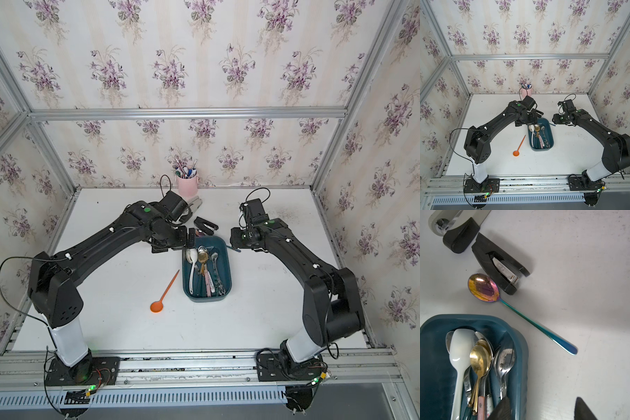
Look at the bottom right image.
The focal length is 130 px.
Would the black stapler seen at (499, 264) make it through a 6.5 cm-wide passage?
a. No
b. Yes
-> b. Yes
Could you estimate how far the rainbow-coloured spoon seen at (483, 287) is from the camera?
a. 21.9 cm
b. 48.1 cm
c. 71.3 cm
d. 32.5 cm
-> a. 21.9 cm
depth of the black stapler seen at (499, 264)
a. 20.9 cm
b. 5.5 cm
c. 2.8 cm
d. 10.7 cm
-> a. 20.9 cm
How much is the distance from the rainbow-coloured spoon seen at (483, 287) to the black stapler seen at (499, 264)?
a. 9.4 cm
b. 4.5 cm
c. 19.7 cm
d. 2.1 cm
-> b. 4.5 cm
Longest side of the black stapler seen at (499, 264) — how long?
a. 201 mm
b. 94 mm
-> b. 94 mm
